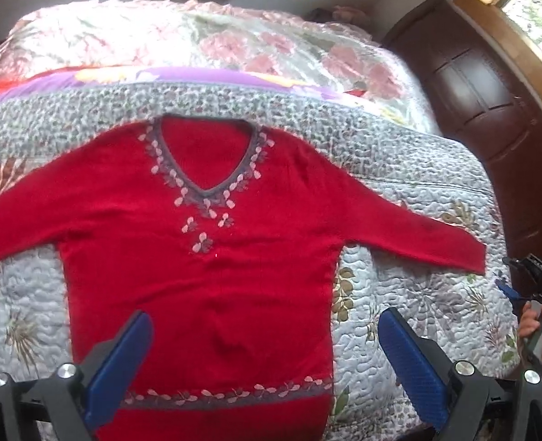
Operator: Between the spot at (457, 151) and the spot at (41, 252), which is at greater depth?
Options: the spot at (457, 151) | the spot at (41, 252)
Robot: the spot at (457, 151)
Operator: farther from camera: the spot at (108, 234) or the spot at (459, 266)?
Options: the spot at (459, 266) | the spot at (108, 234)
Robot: the spot at (459, 266)
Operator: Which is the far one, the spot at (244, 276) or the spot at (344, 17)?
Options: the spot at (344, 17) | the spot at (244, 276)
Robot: the spot at (344, 17)
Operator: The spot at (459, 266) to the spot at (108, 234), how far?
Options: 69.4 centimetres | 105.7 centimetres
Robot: 69.4 centimetres
